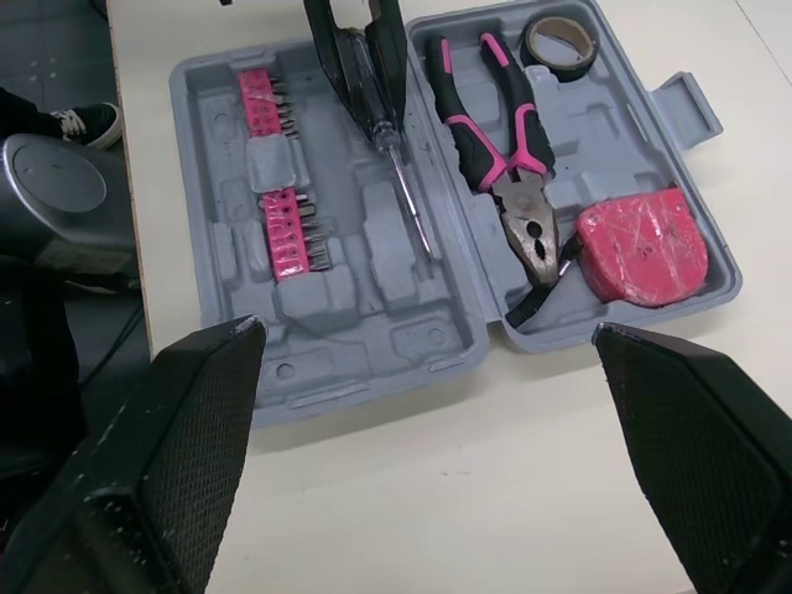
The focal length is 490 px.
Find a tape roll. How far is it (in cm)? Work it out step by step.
Position in the image: (559, 27)
Opposite edges: (525, 32), (593, 62)
Span in pixels = √((593 − 525)² + (62 − 32)²) = 74 px
Physical span ≈ 4.1 cm
Depth = focal length × physical span / span in pixels = 490 × 4.1 / 74 = 27.1 cm
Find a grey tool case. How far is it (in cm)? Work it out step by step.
Position in the image: (389, 322)
Opposite edges: (194, 248), (683, 162)
Span in pixels = √((683 − 194)² + (248 − 162)²) = 497 px
Physical span ≈ 24.0 cm
Depth = focal length × physical span / span in pixels = 490 × 24.0 / 497 = 23.7 cm
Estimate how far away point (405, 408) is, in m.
0.212
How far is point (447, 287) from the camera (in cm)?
22.4
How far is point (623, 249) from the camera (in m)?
0.226
